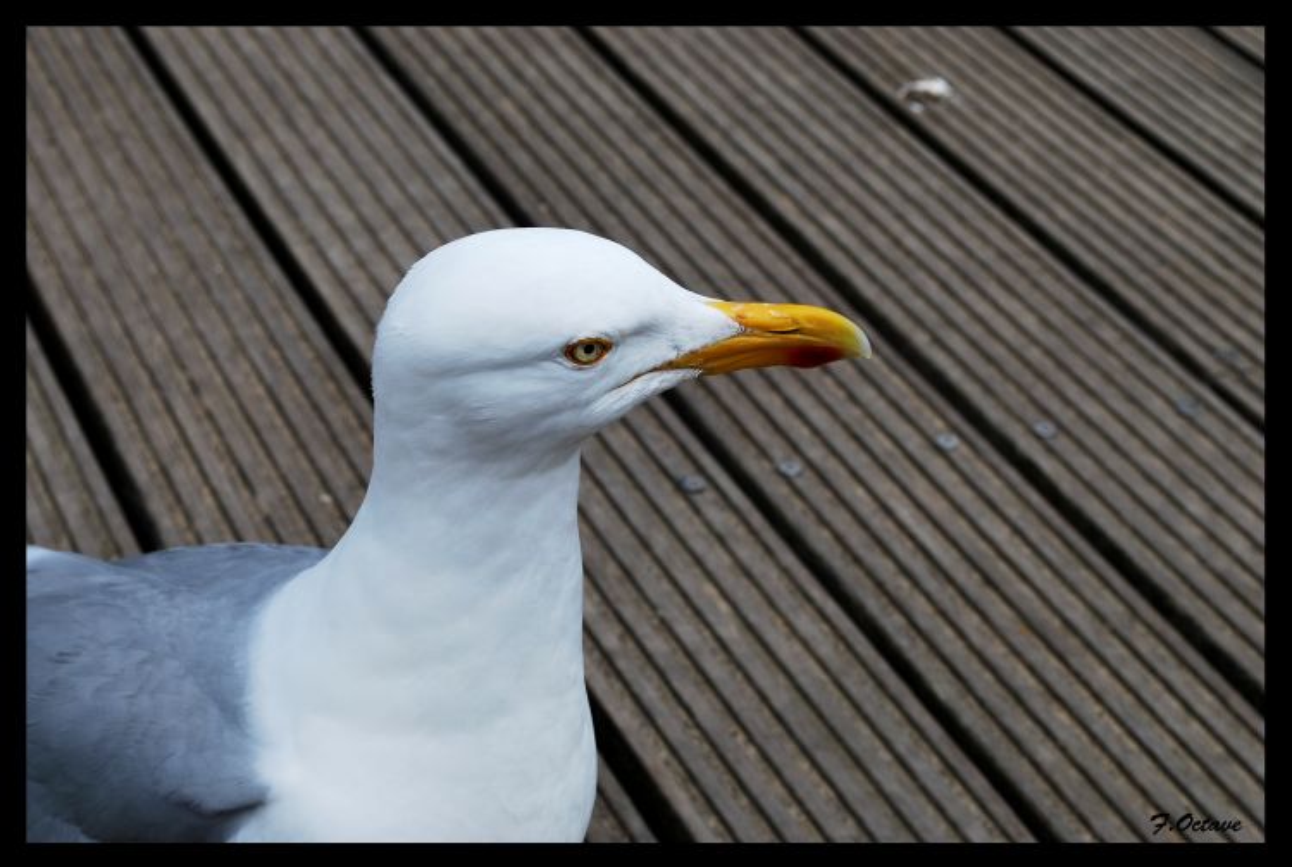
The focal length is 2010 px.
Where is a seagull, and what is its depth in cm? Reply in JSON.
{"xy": [398, 593], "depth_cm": 50.0}
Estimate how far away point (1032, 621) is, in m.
0.695
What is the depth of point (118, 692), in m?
0.526
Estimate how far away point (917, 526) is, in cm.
72.3
